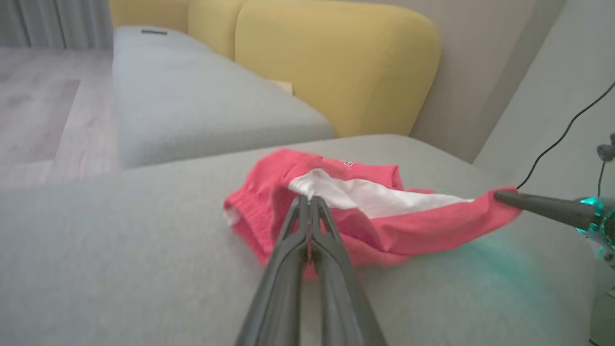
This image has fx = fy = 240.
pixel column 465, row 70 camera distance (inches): 29
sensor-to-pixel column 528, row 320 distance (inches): 9
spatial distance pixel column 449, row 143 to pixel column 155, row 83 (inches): 38
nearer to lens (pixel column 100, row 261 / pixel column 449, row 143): pixel column 100, row 261
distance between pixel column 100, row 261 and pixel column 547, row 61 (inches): 49
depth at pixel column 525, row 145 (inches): 33
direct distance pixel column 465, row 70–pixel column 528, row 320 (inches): 30
